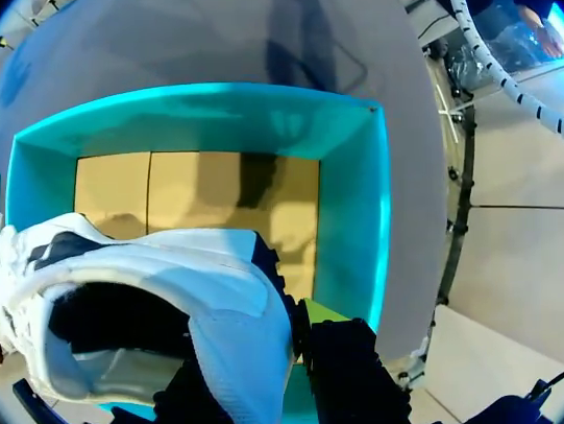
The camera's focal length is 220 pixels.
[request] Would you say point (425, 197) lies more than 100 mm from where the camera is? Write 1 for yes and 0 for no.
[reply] 1
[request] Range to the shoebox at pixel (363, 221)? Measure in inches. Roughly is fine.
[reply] 6 in
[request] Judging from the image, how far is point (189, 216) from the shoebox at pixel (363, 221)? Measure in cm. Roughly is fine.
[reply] 19 cm
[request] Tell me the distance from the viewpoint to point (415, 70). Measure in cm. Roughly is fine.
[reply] 29 cm
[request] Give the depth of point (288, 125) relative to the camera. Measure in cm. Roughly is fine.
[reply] 17 cm
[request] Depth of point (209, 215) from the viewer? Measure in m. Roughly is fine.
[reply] 0.25 m
